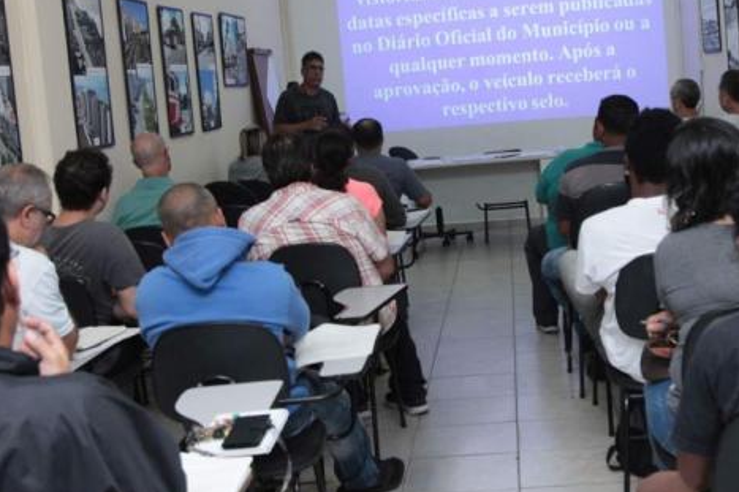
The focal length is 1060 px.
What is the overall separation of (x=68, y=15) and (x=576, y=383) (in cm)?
307

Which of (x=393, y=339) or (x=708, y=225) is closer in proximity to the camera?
(x=708, y=225)

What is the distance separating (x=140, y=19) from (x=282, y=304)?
3822 millimetres

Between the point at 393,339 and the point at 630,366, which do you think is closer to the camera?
the point at 630,366

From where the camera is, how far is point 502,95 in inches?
407

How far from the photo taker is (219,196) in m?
6.82

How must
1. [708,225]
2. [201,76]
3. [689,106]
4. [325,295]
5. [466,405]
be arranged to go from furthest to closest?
[201,76] > [689,106] > [466,405] > [325,295] > [708,225]

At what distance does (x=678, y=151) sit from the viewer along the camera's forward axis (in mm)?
2647

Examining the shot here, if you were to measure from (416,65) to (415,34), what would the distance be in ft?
1.01

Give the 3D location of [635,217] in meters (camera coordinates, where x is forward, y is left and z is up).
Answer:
(3.31, -0.84, 0.09)

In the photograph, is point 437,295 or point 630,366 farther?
point 437,295

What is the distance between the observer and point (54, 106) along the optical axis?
5109 millimetres

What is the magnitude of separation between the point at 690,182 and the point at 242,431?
1266 millimetres

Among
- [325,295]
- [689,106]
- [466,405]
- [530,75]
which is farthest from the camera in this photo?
[530,75]

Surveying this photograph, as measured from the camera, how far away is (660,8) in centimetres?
1019

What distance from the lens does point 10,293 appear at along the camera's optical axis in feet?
5.54

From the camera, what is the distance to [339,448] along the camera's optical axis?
12.0 feet

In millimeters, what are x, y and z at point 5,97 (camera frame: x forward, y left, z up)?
(4748, 1590, 655)

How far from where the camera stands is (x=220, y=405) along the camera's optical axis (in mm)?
2558

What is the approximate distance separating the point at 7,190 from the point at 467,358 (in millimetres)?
2864

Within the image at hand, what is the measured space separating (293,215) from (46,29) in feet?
5.95

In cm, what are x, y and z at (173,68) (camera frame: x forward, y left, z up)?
(701, 128, 116)

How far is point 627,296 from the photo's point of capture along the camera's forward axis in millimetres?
3122
